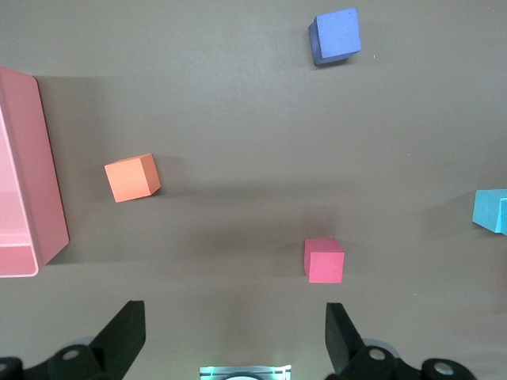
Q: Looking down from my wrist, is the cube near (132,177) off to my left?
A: yes
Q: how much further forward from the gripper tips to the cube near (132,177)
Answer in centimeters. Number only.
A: 32.7
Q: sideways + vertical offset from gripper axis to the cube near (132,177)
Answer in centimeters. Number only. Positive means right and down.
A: [-18.6, -5.9]
